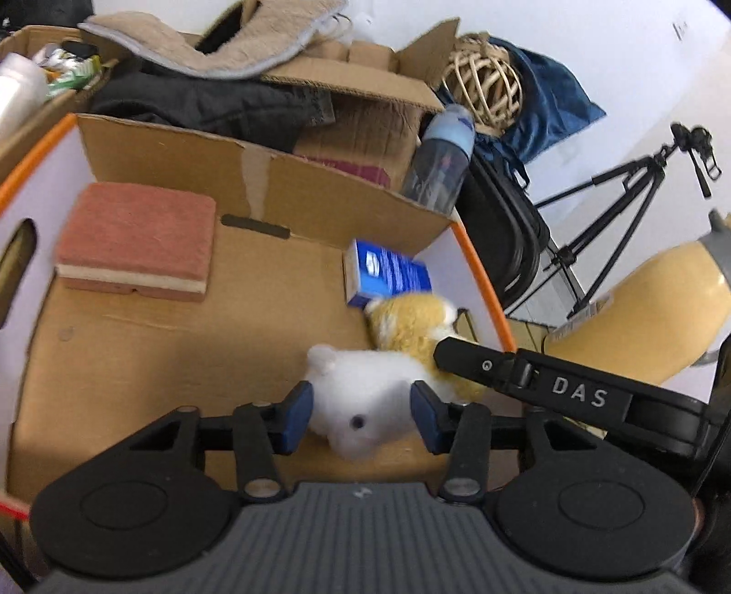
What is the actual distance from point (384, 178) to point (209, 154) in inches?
9.30

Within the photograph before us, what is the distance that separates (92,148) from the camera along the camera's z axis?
0.159m

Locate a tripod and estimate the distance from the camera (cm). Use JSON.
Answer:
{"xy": [611, 216], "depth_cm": 72.0}

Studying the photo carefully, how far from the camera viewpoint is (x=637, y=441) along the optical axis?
8.2cm

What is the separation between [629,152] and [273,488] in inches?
54.66

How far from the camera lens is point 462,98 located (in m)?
0.555

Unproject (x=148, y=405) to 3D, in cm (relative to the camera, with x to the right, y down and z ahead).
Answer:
(-11.4, 5.3, 14.9)

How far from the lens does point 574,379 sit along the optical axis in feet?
0.359

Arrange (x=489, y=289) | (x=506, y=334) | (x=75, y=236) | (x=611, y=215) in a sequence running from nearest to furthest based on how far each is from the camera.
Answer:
(x=75, y=236), (x=506, y=334), (x=489, y=289), (x=611, y=215)

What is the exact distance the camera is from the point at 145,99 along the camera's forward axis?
0.184m

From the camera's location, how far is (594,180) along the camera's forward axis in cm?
69.1

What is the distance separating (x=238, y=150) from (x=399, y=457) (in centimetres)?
23.1

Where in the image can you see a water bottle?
(441,160)

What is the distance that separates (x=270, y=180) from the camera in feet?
0.749

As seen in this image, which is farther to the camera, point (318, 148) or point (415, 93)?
point (318, 148)

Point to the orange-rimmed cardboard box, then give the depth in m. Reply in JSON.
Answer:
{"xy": [484, 283], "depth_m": 0.257}

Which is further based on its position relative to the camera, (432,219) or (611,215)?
(611,215)

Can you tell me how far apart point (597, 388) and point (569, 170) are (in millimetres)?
1110

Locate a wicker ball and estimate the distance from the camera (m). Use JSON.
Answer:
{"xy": [484, 82], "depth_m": 0.520}

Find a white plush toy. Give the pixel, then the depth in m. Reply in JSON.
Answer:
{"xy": [361, 398], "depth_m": 0.158}

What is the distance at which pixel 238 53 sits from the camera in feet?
0.776

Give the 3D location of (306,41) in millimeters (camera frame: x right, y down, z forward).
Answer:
(-61, -279, 278)

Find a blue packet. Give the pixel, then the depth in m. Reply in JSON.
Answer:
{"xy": [389, 274], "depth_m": 0.272}
